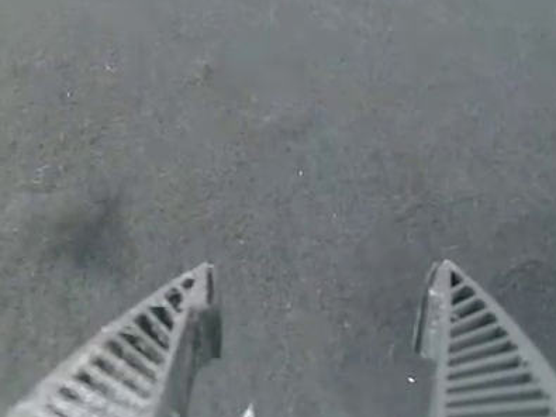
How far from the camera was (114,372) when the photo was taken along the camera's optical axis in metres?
0.101

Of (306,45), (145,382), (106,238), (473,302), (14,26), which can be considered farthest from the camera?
(14,26)

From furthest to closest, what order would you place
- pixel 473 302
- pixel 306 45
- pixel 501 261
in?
pixel 306 45, pixel 501 261, pixel 473 302

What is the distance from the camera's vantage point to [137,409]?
0.093 m

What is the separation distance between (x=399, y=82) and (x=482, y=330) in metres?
0.146

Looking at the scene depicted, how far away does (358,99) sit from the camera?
9.49 inches

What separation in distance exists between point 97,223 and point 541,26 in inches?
7.19

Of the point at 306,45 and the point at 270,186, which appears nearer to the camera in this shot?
the point at 270,186

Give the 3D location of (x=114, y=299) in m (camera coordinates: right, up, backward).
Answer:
(-0.055, -0.030, -0.215)

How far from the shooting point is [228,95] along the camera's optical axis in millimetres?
250

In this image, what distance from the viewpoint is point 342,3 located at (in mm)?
265

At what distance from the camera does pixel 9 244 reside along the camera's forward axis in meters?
0.231

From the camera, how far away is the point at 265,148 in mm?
236

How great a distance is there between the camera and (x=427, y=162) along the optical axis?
224mm

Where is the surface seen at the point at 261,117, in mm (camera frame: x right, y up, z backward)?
(-6, 35, -243)

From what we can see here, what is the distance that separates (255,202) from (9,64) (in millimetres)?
131

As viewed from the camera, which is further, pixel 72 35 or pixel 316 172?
pixel 72 35

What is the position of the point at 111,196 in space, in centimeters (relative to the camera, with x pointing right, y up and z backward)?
(-6.1, 0.4, -23.4)

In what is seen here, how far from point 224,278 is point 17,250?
78 millimetres

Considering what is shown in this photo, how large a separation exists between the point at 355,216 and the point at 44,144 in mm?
125

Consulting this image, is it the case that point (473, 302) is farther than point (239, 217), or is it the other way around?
point (239, 217)

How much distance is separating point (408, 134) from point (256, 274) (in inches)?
2.95

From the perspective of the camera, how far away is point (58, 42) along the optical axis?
27.5 centimetres
